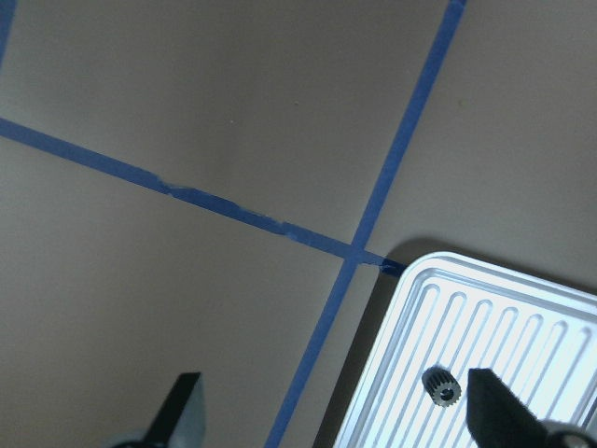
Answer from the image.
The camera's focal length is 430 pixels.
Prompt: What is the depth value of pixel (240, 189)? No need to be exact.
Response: The camera is 27 centimeters from pixel (240, 189).

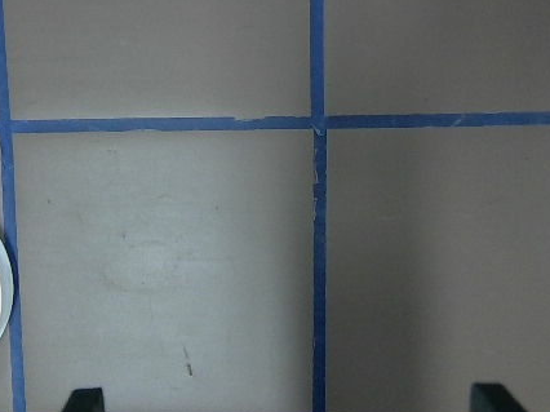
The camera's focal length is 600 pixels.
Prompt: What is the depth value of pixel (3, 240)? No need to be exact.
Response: The camera is 46 centimeters from pixel (3, 240).

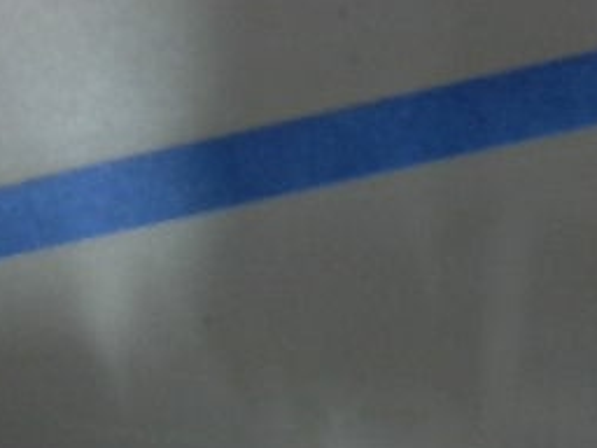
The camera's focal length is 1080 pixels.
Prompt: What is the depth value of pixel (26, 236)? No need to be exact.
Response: The camera is 15 centimeters from pixel (26, 236).

